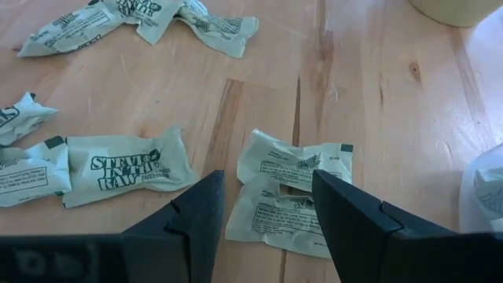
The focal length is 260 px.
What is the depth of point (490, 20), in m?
0.222
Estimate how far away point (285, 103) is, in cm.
15.0
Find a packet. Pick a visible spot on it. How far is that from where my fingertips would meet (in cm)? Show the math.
Where the fingertips would meet: pixel (274, 183), depth ≈ 10.9 cm
Packet: pixel (121, 164), depth ≈ 11.7 cm
Forward = object depth - fingertip depth = 11.7 - 10.9 = 0.8 cm
Right of the fingertips ≈ -6.9 cm
Down from the fingertips ≈ -0.7 cm
Straight-line distance = √(forward² + right² + down²) = √(0.8² + (-6.9)² + (-0.7)²) = 7.0 cm
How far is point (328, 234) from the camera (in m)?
0.093
